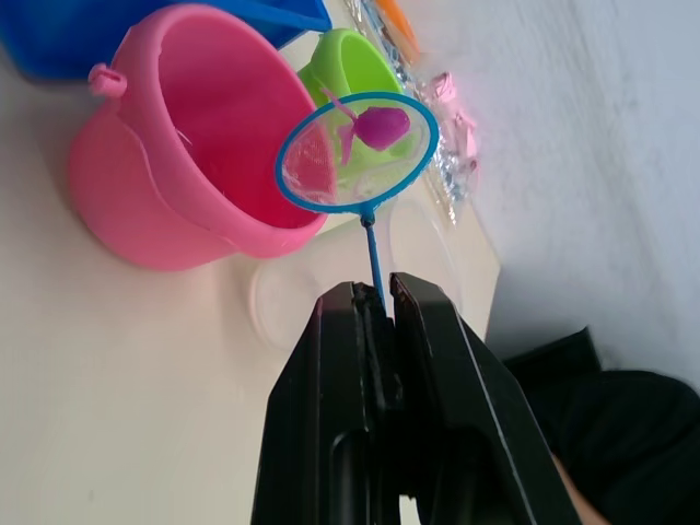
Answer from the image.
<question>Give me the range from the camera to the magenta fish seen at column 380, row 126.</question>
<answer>approximately 193 millimeters</answer>
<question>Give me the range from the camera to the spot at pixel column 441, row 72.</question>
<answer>approximately 666 millimeters</answer>
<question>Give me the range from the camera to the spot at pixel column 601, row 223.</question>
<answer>approximately 751 millimeters</answer>
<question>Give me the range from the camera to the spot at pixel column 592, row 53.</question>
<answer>approximately 585 millimeters</answer>
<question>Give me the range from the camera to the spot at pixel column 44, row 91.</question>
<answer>approximately 203 millimeters</answer>
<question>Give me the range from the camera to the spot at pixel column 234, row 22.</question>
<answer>approximately 193 millimeters</answer>
